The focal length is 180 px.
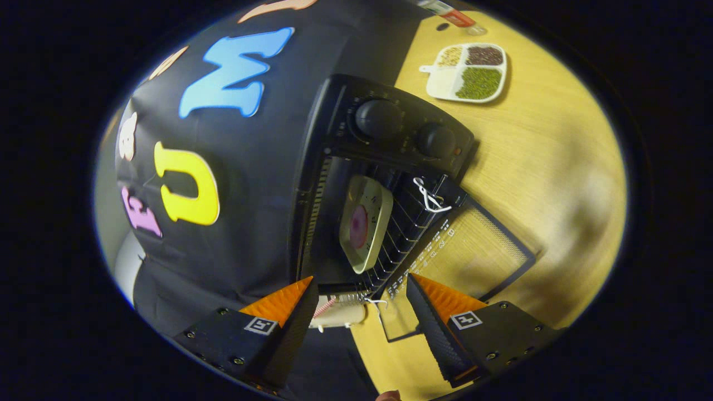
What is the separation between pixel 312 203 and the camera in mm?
165

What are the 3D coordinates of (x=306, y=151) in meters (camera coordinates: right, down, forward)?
(-0.041, -0.047, 0.131)

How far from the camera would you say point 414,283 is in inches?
4.73

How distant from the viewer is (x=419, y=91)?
0.910ft

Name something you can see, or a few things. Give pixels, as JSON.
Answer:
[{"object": "wire rack", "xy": [403, 223]}]

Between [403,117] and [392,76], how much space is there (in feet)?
1.34

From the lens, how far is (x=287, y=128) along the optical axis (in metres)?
0.40

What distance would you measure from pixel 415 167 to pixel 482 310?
0.15 metres

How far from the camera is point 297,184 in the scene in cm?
14.8

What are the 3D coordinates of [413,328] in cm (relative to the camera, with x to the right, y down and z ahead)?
(9.3, 23.6, 22.0)

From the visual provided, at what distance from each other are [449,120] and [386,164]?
3.32 inches

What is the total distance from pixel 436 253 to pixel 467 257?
0.05 meters

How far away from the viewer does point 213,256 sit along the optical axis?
1.710 ft

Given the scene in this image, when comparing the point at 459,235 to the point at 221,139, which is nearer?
the point at 459,235

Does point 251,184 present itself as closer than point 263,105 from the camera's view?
No

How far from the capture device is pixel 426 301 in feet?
0.30

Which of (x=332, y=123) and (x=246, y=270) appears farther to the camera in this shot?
(x=246, y=270)

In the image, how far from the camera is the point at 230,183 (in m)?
0.43
